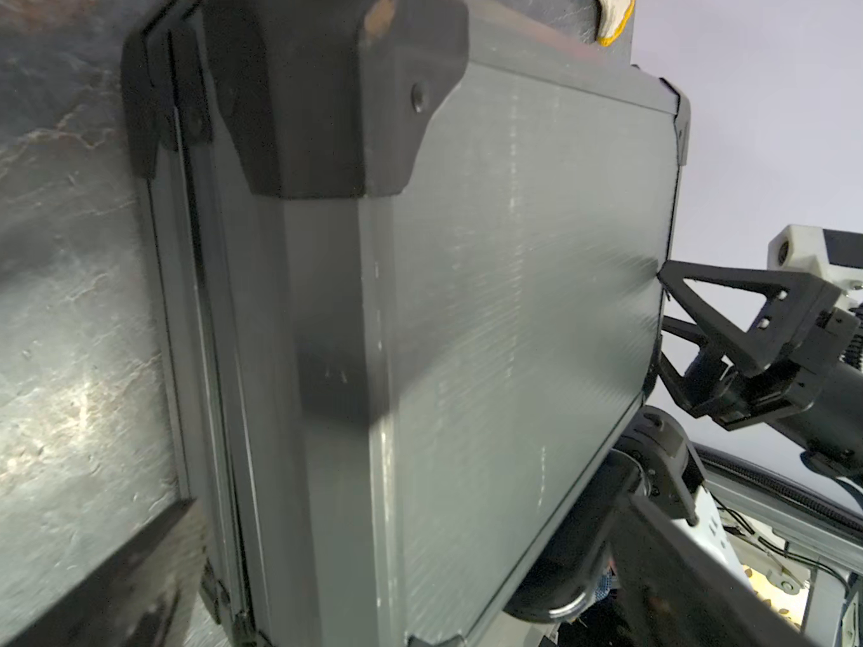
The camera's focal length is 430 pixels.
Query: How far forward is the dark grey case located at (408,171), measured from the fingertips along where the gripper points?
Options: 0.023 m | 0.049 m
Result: 0.023 m
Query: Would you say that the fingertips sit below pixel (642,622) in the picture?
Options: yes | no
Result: no
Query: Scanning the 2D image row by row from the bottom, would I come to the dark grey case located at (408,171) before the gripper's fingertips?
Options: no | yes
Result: no
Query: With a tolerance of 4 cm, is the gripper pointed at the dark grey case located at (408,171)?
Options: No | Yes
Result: No
